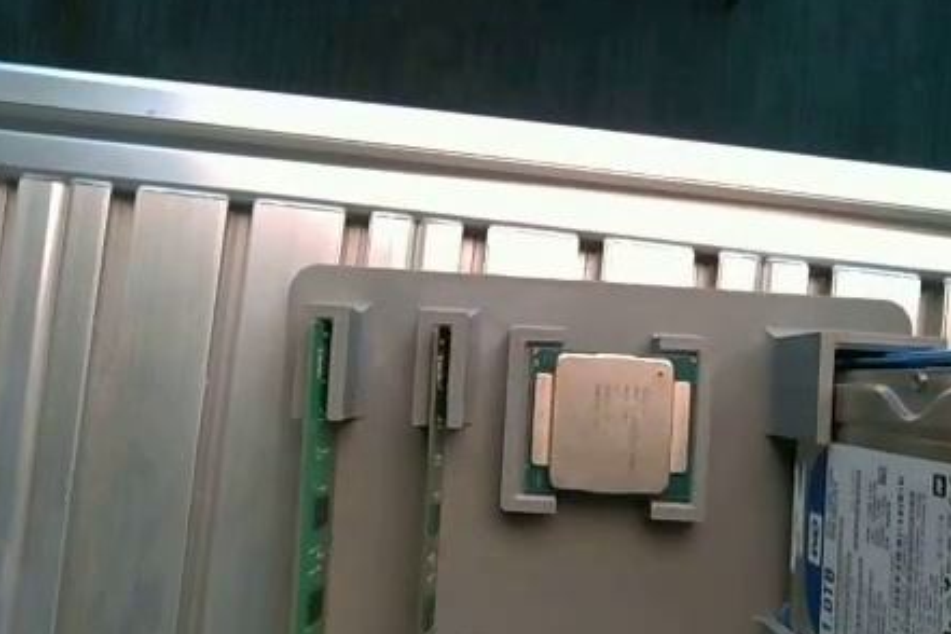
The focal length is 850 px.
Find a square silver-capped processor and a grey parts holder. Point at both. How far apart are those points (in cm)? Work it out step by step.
Square silver-capped processor: pixel (615, 397), depth ≈ 26.6 cm
Grey parts holder: pixel (581, 574), depth ≈ 27.7 cm
Difference in the image plane ≈ 5.9 cm
Depth difference = 27.7 - 26.6 = 1.1 cm
Distance = √(difference in the image plane² + depth difference²) = √(5.9² + 1.1²) = 6.0 cm
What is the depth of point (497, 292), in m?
0.282
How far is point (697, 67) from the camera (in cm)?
115.2
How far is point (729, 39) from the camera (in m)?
1.158
